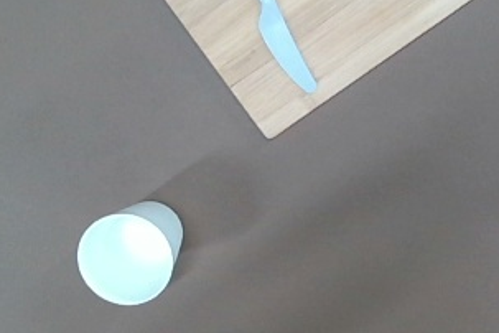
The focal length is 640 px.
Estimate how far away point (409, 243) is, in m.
0.59
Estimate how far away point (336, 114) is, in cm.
55.8
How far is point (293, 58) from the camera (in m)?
0.53
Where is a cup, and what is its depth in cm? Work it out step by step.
Pixel: (129, 249)
Endpoints: (116, 213), (151, 299)
Apparent span = √((151 - 116)² + (299 - 213)²) = 93 px
True span ≈ 7.4 cm
Depth = focal length · true span / apparent span = 640 · 7.4 / 93 = 50.9 cm
